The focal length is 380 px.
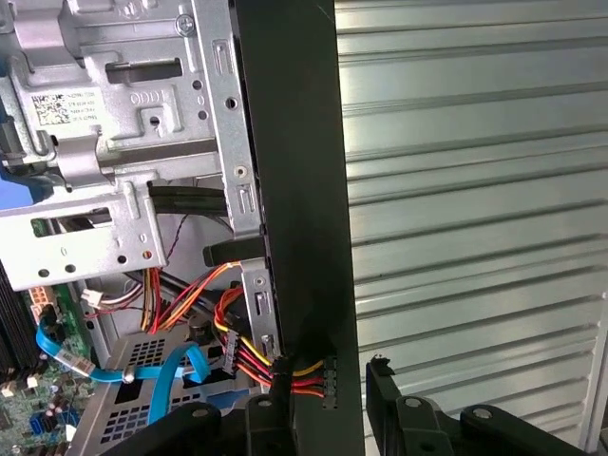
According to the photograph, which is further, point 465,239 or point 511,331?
point 511,331

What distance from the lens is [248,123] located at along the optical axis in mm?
143

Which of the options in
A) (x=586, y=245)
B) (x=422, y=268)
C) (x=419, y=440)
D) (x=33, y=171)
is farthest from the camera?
(x=586, y=245)

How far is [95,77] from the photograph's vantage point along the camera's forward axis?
0.436 ft

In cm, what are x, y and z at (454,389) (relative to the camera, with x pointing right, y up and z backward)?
(17.7, -18.4, -43.8)

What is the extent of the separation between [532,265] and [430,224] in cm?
14.0

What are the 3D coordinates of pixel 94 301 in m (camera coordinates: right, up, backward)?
(-0.167, -0.055, -0.297)

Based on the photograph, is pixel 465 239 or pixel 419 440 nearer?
pixel 419 440

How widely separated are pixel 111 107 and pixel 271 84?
0.059 m

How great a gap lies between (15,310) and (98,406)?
0.108 meters

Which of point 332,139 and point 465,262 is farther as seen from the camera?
point 465,262

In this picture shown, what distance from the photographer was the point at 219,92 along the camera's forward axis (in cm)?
13.7

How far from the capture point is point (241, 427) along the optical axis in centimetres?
10.2

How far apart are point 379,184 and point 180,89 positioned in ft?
0.765

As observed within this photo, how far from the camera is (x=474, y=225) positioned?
376 millimetres

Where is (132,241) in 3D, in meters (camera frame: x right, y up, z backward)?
(-0.070, -0.004, -0.152)

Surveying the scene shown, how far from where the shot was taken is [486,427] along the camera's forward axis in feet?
0.329

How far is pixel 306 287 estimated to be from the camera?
163 millimetres

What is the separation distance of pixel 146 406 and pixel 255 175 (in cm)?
18.3

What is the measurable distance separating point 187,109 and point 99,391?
221 mm

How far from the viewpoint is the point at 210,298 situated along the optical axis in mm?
266

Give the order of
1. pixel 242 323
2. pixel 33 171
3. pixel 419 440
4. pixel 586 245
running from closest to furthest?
pixel 419 440 < pixel 33 171 < pixel 242 323 < pixel 586 245

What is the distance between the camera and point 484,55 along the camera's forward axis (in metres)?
0.326
